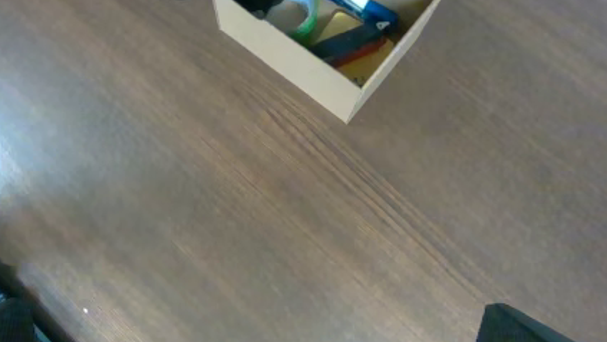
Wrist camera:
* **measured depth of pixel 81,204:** 49.8cm
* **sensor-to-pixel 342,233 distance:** 51.2cm
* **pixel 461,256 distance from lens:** 51.6cm
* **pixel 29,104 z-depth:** 51.7cm
